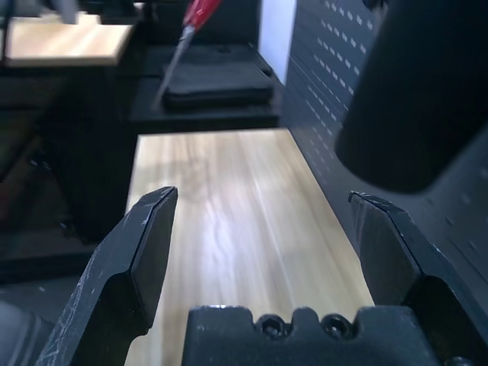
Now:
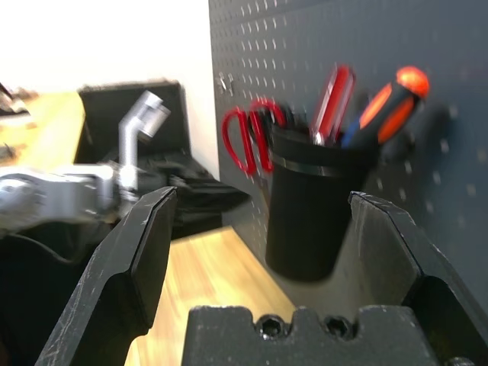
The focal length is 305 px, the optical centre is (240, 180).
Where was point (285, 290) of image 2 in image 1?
[333, 206]
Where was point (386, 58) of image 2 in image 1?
out of view
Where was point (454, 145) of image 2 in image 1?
out of view
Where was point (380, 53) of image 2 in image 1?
out of view
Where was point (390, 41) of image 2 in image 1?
out of view
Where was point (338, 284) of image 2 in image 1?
[408, 207]
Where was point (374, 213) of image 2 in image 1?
on the gripper
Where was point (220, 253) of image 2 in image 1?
[270, 153]
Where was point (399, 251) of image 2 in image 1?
on the gripper
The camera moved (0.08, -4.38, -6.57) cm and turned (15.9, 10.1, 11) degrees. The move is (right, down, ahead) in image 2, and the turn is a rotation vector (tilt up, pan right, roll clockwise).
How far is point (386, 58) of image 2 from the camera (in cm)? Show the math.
Match in image 1: out of view, so can't triangulate
Depth by eye ~ 24.4 cm
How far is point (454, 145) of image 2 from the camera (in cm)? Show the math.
Match in image 1: out of view, so can't triangulate
Depth by eye ~ 20.7 cm
